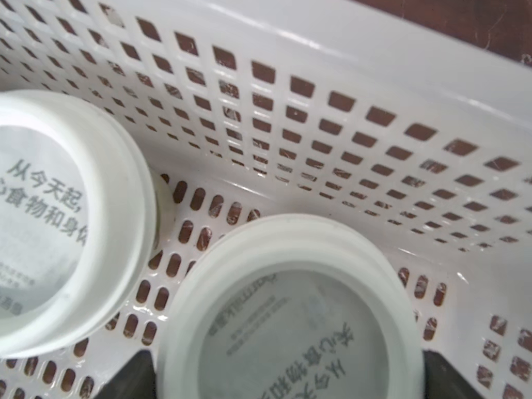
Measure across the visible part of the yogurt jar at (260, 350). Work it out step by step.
Real span: about 6.2 cm
Edges: (159, 350), (420, 350)
Span in the image = 420 - 159 = 261 px
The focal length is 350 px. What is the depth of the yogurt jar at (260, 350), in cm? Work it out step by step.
Depth = focal length * real span / span in the image = 350 * 6.2 / 261 = 8.3 cm
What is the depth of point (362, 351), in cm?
8.5
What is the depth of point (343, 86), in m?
0.082
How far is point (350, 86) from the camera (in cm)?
8.2
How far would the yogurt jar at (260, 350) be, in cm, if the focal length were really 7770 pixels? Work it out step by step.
Depth = focal length * real span / span in the image = 7770 * 6.2 / 261 = 184.6 cm
